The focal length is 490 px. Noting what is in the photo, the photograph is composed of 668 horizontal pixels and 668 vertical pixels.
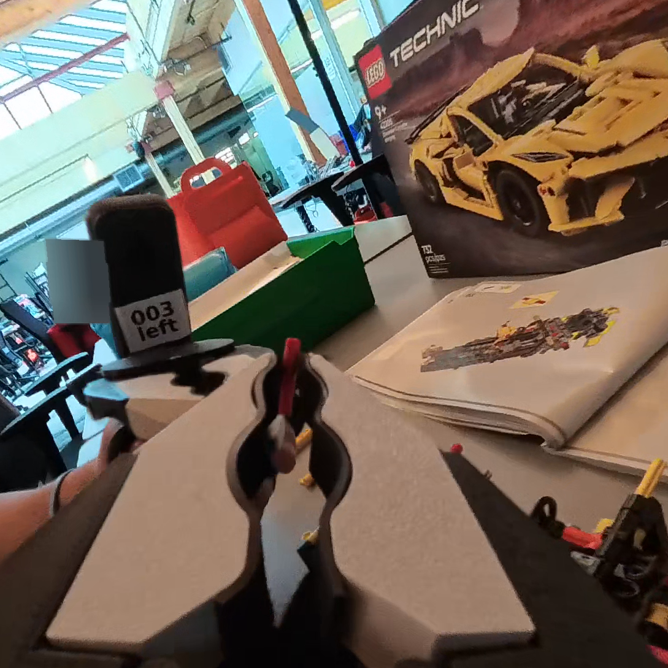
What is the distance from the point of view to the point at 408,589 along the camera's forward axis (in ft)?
0.21

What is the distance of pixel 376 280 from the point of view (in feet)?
2.54

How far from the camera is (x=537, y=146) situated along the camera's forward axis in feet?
1.50

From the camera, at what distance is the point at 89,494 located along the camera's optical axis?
7.9 centimetres

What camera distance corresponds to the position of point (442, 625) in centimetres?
6.1

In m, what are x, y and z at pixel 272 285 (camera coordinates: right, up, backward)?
(-0.074, 0.049, -0.592)

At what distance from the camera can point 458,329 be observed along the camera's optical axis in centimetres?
48.5

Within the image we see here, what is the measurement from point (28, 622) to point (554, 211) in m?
0.49

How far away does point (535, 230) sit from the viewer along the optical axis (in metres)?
0.50

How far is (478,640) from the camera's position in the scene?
60 mm

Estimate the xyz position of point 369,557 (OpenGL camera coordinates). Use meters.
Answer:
(0.005, -0.034, -0.071)

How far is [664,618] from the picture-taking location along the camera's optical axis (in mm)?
157

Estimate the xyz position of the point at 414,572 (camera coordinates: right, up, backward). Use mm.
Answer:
(12, -35, -69)
